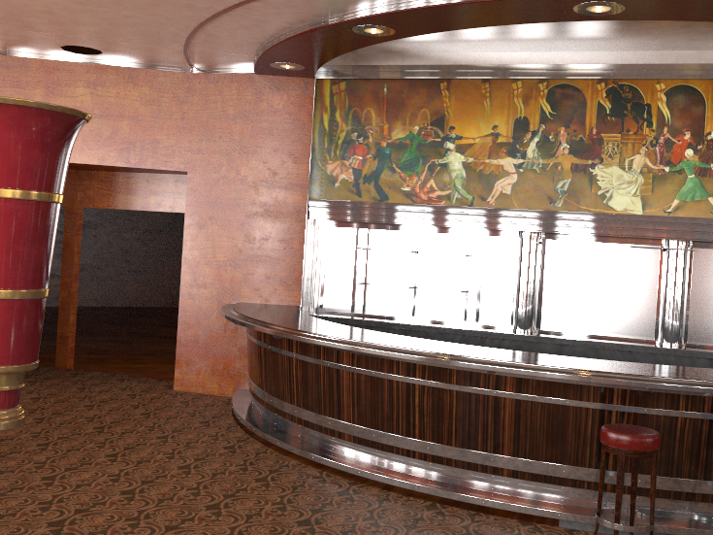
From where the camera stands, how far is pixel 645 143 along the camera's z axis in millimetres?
8352

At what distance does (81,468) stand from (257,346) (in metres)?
2.13

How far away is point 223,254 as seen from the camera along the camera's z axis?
9.49 meters

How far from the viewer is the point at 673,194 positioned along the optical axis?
8.27 m

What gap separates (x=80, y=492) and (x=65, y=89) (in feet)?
17.1

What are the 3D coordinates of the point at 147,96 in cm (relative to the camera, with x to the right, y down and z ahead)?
(-232, -190, 954)

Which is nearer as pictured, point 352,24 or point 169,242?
point 352,24

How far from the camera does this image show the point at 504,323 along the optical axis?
9.00m

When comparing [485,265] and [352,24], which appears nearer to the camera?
[352,24]

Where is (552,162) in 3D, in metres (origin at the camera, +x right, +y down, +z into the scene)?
(1.98, -1.06, 8.64)

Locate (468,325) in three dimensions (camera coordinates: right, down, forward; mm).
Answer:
(1179, 614, 9091)

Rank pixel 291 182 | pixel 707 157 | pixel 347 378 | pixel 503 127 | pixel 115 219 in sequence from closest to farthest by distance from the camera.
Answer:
1. pixel 347 378
2. pixel 707 157
3. pixel 503 127
4. pixel 291 182
5. pixel 115 219

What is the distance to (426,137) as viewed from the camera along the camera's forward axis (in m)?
9.05

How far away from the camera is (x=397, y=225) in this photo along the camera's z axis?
9.35 meters

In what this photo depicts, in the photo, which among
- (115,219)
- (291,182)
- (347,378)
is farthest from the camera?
(115,219)

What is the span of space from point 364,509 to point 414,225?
13.5ft

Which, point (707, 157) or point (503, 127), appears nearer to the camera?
point (707, 157)

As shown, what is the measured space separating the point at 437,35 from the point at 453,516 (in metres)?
4.59

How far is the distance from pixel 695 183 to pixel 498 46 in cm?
232

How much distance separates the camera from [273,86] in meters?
9.38

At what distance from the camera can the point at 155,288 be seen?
2083 cm

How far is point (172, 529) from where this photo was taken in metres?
5.14

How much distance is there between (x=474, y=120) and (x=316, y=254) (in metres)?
2.30
